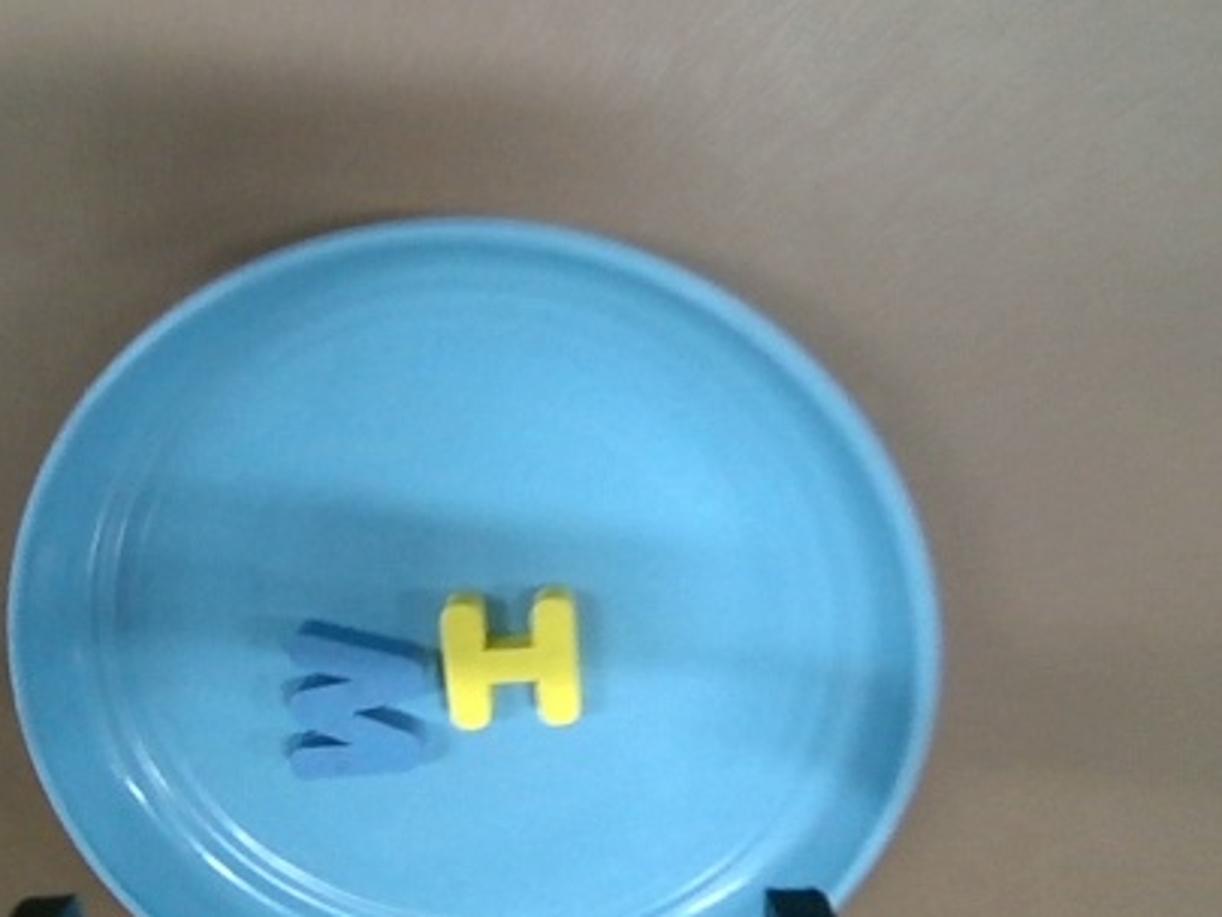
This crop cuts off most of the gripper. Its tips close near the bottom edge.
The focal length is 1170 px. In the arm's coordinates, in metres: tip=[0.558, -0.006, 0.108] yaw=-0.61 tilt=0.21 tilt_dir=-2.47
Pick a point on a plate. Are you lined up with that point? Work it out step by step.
Plate: at (743, 450)
Where the gripper would land: (478, 613)
Gap right in the picture ≈ 0.057 m
Gap up in the picture ≈ 0.037 m
Picture right, in the arm's axes = (cos(yaw), sin(yaw)) = (cos(-0.61), sin(-0.61)) = (0.820, -0.573)
Picture up, in the arm's axes = (-sin(yaw), cos(yaw)) = (0.573, 0.820)
Move = gap right × picture right + gap up × picture up = 0.057 × (0.820, -0.573) + 0.037 × (0.573, 0.820) = (0.068, -0.002) m
Goal = tip + move = (0.558, -0.006) + (0.068, -0.002) = (0.626, -0.008) m
Length of the move = √(0.068² + (-0.002)²) = 0.068 m
Lined up (within 0.02 m)? 0.068 ≥ 0.02, so no
